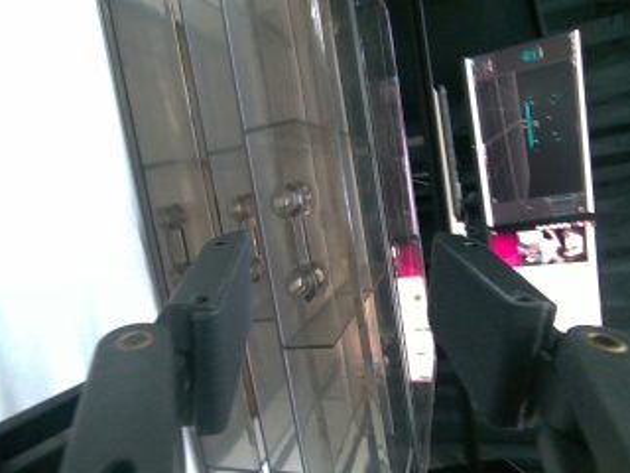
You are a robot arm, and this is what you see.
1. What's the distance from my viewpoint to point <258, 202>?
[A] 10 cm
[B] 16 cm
B
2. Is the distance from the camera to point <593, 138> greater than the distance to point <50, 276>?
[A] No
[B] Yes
B
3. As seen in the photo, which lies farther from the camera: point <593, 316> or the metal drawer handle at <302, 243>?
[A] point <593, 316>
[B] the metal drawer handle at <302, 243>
A
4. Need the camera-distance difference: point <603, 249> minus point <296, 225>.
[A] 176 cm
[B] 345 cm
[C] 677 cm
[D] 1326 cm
A
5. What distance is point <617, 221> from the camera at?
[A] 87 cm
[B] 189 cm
B
